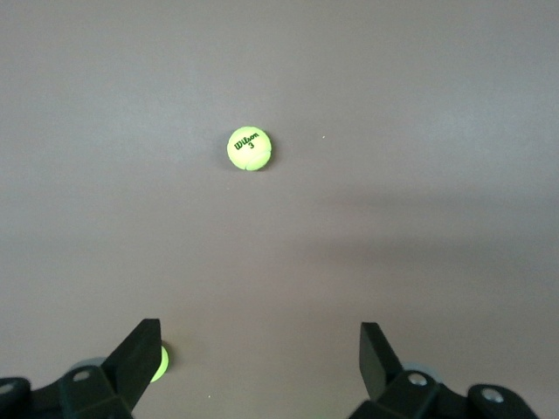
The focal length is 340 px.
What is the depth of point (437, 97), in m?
0.552
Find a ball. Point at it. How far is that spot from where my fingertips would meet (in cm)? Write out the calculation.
Where the fingertips would meet: at (260, 341), depth ~ 16.4 cm
Ball: at (249, 146), depth ~ 51.1 cm
Ahead = object depth - fingertip depth = 51.1 - 16.4 = 34.7 cm
Right of the fingertips ~ -3.9 cm
Down from the fingertips ~ -16.3 cm
Straight-line distance = sqrt(ahead**2 + right**2 + down**2) = sqrt(34.7**2 + (-3.9)**2 + (-16.3)**2) = 38.5 cm
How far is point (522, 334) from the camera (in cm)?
61.9
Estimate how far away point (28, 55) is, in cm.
55.3
